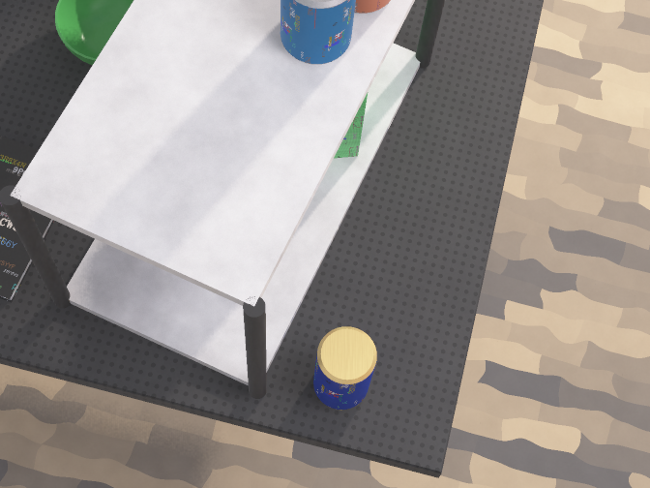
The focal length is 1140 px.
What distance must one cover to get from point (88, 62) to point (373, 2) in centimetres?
45.0

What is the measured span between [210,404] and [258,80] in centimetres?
40.4

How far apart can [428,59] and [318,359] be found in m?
0.478

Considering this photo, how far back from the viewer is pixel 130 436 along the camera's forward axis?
220.1 centimetres

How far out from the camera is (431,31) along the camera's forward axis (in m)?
1.450

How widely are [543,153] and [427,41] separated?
105.8 centimetres

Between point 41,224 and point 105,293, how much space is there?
0.124 metres

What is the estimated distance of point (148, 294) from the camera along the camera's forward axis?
138.1cm

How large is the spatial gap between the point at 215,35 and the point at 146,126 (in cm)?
12.6

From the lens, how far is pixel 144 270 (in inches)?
54.82

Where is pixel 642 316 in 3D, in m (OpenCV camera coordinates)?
(0.654, 0.148, 2.339)

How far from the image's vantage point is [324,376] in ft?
4.108

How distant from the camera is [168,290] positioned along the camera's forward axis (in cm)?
138.4

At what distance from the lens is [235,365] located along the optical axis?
1352mm

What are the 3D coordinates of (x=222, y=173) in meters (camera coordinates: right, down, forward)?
(-0.100, -0.069, 1.126)

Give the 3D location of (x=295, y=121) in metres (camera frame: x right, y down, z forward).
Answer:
(-0.030, -0.123, 1.152)

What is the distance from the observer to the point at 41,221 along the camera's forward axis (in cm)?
141.3

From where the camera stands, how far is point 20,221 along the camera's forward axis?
1140mm
